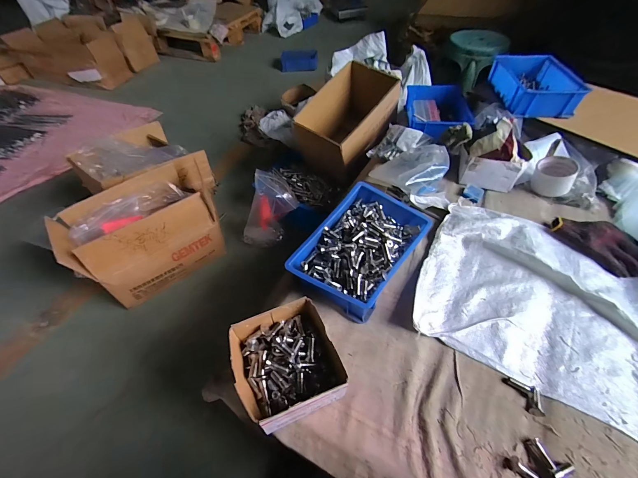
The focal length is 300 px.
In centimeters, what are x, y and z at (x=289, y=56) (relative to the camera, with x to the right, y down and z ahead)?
(-22.0, -134.8, 218.0)

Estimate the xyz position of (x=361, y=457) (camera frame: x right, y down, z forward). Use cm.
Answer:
(5.8, 30.0, 40.6)

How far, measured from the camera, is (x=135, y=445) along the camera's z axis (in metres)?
0.697

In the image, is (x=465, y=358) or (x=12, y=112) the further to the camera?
(x=12, y=112)

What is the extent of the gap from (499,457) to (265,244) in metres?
0.840

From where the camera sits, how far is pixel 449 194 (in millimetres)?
761

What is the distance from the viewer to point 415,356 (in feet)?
1.626

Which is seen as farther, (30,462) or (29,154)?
(29,154)

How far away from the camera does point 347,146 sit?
3.003 feet

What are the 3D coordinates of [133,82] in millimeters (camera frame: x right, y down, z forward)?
(-1335, -1124, 2125)

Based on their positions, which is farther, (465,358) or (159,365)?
(159,365)

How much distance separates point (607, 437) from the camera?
1.356ft

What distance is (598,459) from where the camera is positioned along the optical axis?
39.8cm

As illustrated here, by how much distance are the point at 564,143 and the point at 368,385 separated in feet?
2.663

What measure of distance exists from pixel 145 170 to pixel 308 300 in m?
0.786

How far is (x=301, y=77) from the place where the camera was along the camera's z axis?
2139 mm

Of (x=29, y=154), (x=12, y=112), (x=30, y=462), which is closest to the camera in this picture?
(x=30, y=462)

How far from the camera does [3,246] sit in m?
1.173

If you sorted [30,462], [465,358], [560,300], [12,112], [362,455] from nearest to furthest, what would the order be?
[362,455] → [465,358] → [560,300] → [30,462] → [12,112]

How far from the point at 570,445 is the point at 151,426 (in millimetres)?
833

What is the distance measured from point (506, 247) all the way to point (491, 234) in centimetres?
4.1

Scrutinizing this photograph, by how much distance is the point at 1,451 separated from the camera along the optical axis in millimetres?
635

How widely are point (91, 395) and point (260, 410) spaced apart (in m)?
0.587
